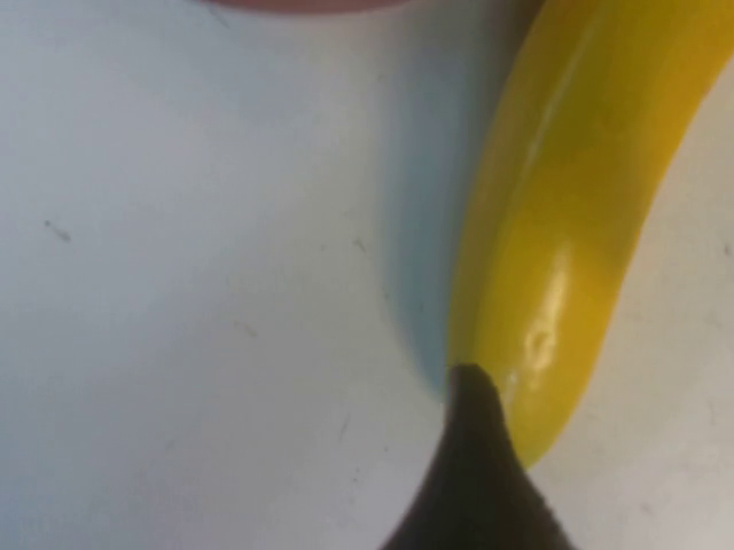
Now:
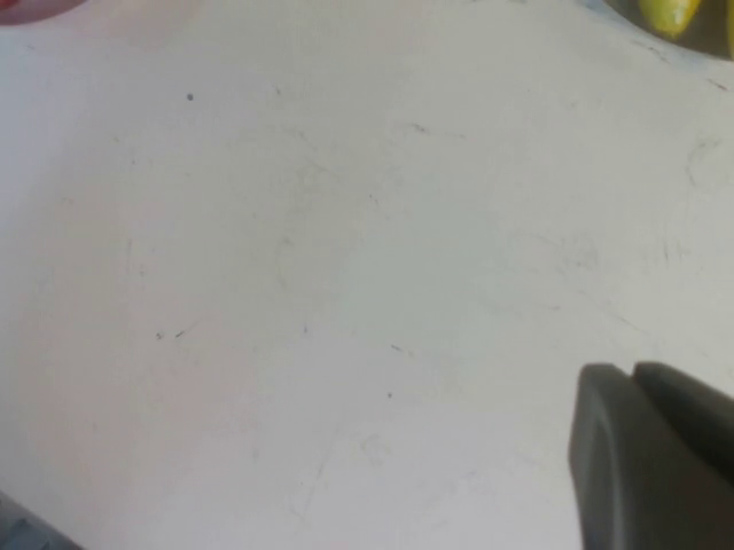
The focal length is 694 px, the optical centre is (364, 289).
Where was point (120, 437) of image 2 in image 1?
out of view
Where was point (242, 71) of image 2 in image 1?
[692, 192]
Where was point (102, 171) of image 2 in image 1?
[350, 297]
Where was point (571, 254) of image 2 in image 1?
out of view
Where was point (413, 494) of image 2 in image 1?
out of view
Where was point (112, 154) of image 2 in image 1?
[377, 272]
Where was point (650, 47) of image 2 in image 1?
out of view
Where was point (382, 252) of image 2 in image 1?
out of view
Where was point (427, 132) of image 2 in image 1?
out of view
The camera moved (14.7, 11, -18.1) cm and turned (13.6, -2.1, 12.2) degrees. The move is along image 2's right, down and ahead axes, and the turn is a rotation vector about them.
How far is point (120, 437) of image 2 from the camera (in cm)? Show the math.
Match in image 1: out of view, so can't triangulate
Depth: about 37.4 cm
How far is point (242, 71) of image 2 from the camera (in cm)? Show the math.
Match in image 1: (692, 192)
Lens distortion: small
Corrected for the turn = (692, 192) rotated by (-13.6, 2.1, -12.2) degrees = (707, 286)
Shift in x = 707 - 242 = 465 px
Pixels from centre = 707 - 364 = 343 px
Depth = (focal length * move right - pixels from centre * move ahead) / shift = (694 * 14.7 - 343 * (-18.1)) / 465 = (10201.8 - (-6208.3)) / 465 = 16410.1 / 465 = 35.3 cm
